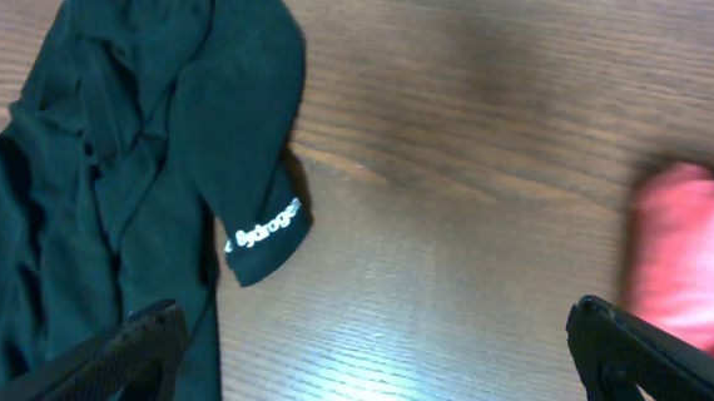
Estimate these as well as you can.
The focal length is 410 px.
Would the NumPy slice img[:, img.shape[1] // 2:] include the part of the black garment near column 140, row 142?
no
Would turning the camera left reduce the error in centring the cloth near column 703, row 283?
no
